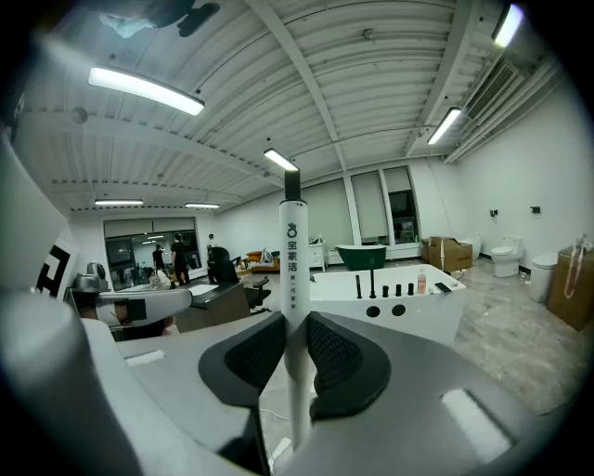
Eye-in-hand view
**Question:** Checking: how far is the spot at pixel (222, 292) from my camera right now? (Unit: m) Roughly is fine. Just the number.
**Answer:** 1.0

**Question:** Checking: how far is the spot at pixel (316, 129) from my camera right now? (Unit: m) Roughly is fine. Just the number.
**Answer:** 2.0

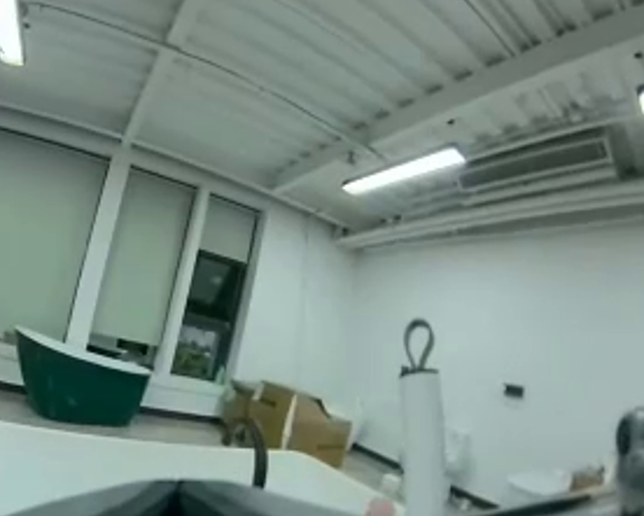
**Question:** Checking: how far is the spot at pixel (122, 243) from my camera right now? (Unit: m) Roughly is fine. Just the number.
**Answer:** 3.0

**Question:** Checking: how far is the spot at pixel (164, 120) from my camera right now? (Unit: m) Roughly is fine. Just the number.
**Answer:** 2.9

